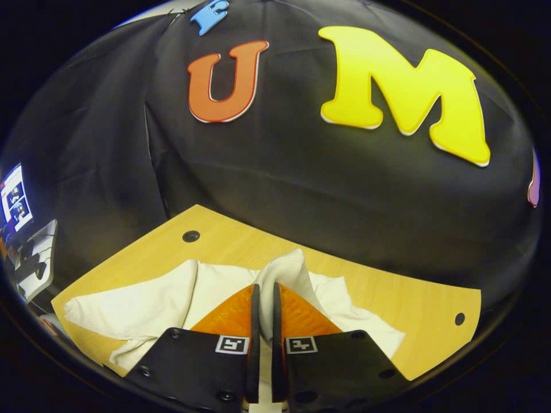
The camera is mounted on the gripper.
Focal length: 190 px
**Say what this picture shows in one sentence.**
A gripper is reaching over a pale cloth on a wooden board, with large colourful letters on a dark fabric backdrop behind it.

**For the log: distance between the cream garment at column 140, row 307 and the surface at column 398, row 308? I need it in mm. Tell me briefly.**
roughly 585 mm

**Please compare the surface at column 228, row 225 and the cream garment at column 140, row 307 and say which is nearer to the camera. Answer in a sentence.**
The cream garment at column 140, row 307 is closer.

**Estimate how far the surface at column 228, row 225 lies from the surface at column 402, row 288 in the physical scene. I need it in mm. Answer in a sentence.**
My estimate is 560 mm.

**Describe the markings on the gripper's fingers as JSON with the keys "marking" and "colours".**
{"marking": "square fiducial-style tags", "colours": ["black", "white"]}

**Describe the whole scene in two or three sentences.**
A wide-angle view looks past a black and orange gripper at a crumpled off-white cloth lying on a light wooden surface. Behind it hangs dark fabric with big letters on it, including a yellow M, a red-orange U and a blue letter at the top. A lit screen is partly visible at the left edge.

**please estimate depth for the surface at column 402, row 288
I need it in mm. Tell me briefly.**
Around 343 mm.

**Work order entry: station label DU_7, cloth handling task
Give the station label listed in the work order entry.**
DU_7

